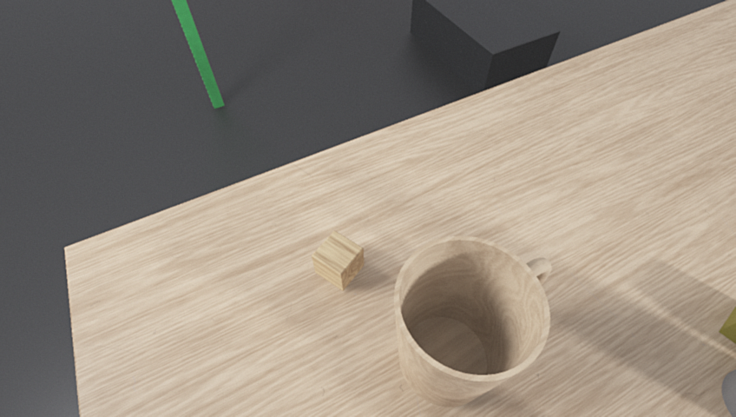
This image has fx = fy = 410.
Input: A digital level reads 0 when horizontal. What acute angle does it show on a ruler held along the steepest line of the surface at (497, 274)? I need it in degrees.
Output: 86
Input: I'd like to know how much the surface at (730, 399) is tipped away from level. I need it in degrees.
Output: 90
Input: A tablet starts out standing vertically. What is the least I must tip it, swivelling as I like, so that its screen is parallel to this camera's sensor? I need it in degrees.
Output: 53
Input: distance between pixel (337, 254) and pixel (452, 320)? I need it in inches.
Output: 4.2
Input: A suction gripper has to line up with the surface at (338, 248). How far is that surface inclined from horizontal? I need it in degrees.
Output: 0
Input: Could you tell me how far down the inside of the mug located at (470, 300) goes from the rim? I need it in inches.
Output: 4.1
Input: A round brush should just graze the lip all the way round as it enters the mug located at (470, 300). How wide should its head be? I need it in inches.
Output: 3.1
